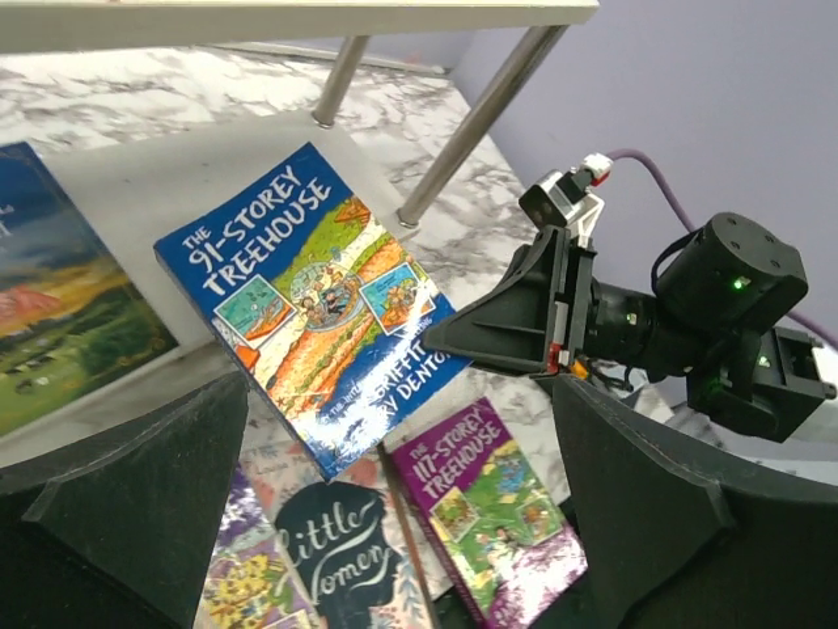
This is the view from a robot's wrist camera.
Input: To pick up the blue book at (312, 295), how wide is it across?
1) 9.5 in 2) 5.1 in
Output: 2) 5.1 in
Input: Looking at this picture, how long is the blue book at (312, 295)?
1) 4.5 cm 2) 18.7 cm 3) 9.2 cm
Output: 2) 18.7 cm
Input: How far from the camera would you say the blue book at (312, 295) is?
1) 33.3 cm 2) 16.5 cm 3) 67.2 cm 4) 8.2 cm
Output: 1) 33.3 cm
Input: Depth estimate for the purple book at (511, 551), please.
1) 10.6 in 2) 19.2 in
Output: 2) 19.2 in
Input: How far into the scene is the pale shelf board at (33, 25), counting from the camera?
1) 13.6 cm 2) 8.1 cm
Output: 1) 13.6 cm
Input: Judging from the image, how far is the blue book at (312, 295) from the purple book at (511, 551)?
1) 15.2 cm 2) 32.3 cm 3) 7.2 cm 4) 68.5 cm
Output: 2) 32.3 cm
